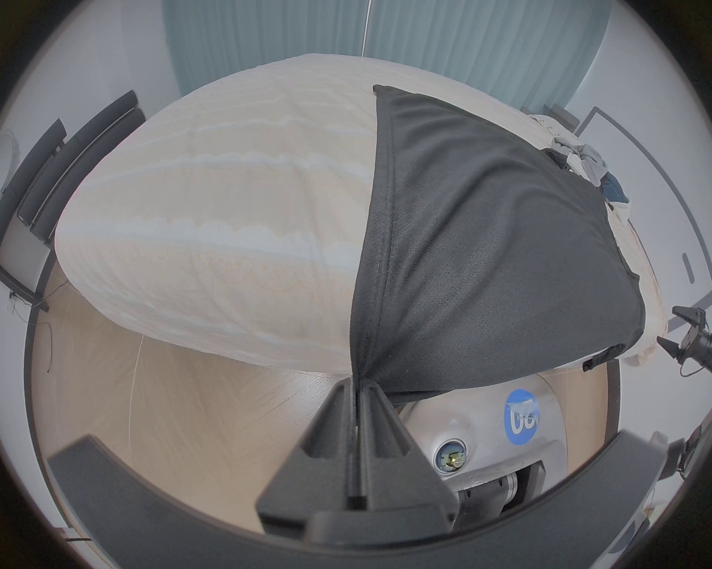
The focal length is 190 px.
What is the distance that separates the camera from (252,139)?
5.52 inches

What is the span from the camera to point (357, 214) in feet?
0.370

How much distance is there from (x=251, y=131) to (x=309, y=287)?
7.08 inches

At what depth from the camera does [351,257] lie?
10.4 cm

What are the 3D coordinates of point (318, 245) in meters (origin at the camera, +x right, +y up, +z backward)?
(-0.020, 0.022, -0.103)

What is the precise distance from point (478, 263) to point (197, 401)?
0.649 m

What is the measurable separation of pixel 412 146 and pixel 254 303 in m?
0.187

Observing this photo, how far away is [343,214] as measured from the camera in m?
0.112

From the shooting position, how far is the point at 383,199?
119 millimetres

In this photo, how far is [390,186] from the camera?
0.409 ft

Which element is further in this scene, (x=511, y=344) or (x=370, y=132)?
(x=370, y=132)

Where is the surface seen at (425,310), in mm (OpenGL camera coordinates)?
(38, -15, -101)

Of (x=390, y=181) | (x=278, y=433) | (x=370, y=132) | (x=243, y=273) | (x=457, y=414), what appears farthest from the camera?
(x=278, y=433)

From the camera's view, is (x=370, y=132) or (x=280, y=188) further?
(x=370, y=132)

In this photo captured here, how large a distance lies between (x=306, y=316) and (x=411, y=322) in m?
0.059

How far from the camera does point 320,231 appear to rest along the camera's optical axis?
106mm

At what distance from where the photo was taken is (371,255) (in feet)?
0.343

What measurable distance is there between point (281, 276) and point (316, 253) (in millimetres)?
22

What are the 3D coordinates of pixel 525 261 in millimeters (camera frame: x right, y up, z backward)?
(127, 17, -115)

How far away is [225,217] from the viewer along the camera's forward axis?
4.02 inches

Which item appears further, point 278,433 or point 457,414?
point 278,433

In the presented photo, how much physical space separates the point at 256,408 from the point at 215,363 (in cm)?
16.2

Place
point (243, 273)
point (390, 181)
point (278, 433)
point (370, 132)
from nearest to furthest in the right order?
point (243, 273)
point (390, 181)
point (370, 132)
point (278, 433)
